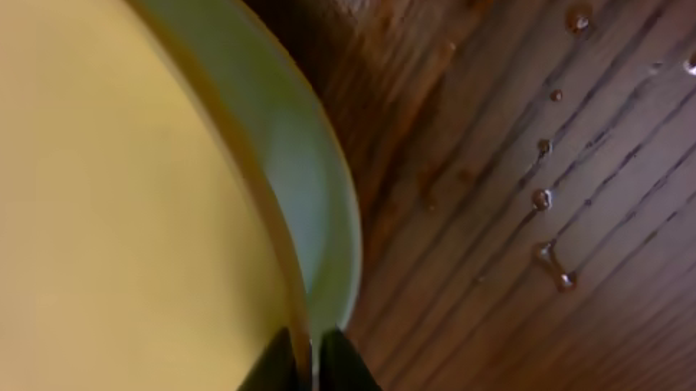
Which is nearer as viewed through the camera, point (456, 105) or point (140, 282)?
point (140, 282)

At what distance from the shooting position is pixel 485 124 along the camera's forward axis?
0.130 metres

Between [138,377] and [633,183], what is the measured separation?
141 mm

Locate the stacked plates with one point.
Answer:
(319, 213)

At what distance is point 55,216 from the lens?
0.357 feet

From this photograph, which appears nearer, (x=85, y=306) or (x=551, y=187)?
(x=85, y=306)

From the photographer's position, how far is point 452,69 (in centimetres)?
12.4

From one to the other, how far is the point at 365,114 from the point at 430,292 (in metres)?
0.065

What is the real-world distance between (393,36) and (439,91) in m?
0.019

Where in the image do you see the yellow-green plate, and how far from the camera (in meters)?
[40,171], 0.105 meters

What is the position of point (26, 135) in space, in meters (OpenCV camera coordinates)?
(-0.076, -0.014, 0.103)

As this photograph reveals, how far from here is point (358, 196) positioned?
0.146 metres

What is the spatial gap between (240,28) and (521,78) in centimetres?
7.3

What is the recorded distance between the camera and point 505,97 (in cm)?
12.6

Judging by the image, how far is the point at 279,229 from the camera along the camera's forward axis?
0.091 metres

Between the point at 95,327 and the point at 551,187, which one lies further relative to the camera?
the point at 551,187

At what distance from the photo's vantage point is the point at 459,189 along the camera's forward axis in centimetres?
14.0

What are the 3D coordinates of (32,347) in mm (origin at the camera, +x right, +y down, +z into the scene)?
(-90, 43, 126)

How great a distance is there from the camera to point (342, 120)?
0.134m
